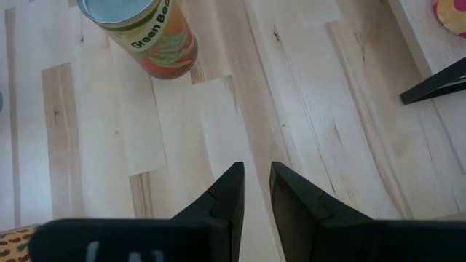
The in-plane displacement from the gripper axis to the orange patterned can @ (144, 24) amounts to 7.9 centimetres to the left and 7.0 centimetres up.
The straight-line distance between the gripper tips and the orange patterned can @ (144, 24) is 14.3 centimetres.
